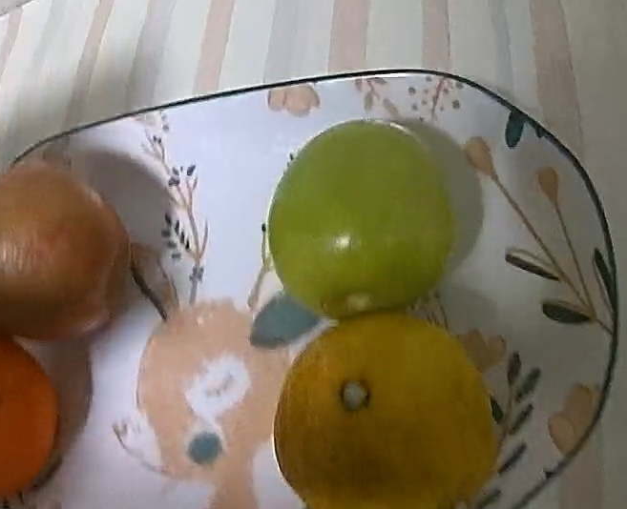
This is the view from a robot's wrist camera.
- Point [147, 38] vs point [13, 455], which is nearer the lens? Reply in plain English.
- Going with point [13, 455].
- Guess how far point [121, 1] is from the lens. Reply in plain English.
- I'd say 30.2 centimeters.
- Find the depth of point [209, 57]. Reply in plain English.
- Point [209, 57] sits about 26.4 centimeters away.
